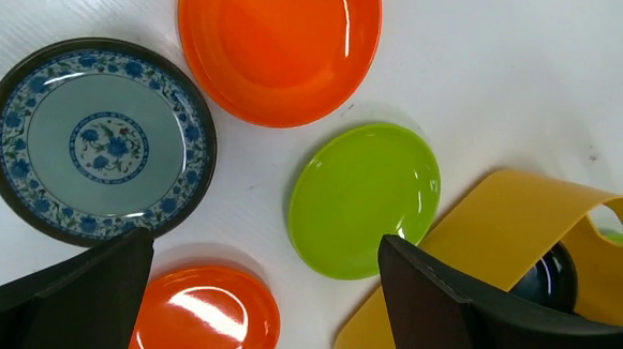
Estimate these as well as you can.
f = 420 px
If the gripper's fingertips can travel only 300 millimetres, is the patterned plate @ (x=100, y=132) out of reach? Yes or no? no
Can you tell me whether the orange plate @ (x=281, y=9) is more than 300 millimetres from the gripper's fingertips in a straight line? Yes or no? no
